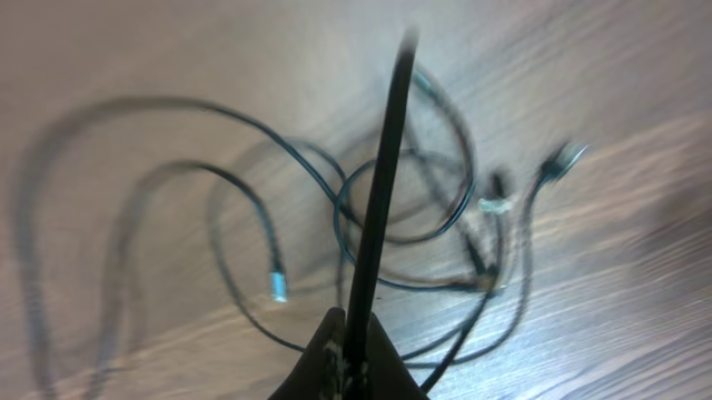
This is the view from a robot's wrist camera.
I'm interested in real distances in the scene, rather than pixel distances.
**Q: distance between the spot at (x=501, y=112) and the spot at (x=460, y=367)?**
21.1 cm

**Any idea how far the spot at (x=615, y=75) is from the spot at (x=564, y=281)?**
16.0 cm

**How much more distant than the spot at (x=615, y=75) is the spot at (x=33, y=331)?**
7.4 cm

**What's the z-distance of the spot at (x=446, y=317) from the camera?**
29.9 cm

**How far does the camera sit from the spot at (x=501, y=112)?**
27.1 cm

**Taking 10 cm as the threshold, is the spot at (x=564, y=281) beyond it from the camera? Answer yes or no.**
Yes

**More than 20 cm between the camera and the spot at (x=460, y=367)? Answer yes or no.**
Yes

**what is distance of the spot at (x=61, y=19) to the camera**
28.9 cm

